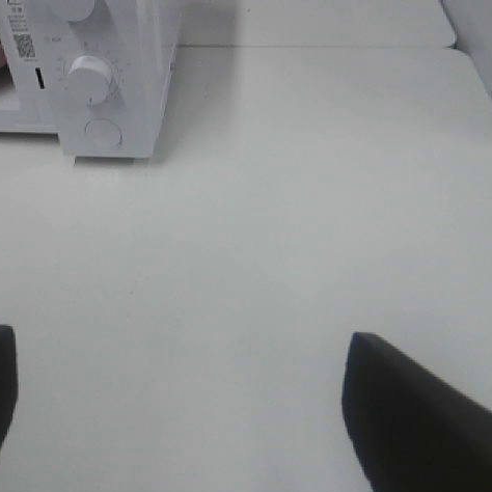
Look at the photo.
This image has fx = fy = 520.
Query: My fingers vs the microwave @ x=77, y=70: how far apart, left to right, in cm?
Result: left by 8.2 centimeters
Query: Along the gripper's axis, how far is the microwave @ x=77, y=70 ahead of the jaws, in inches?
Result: 13.8 inches
